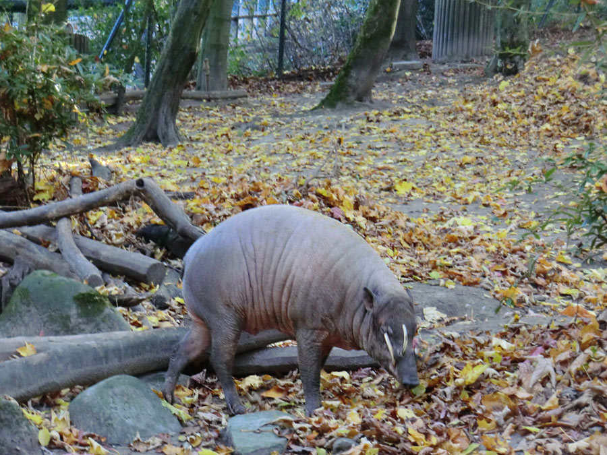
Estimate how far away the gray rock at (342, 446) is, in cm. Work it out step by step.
Endpoints: (331, 451), (357, 443)
Actual span ≈ 13.1 cm
Span in the image = √((357 − 331)² + (451 − 443)²) = 27 px
Focal length ≈ 740 px
Depth = focal length × actual span ÷ span in the image = 740 × 13.1 ÷ 27 = 359.0 cm
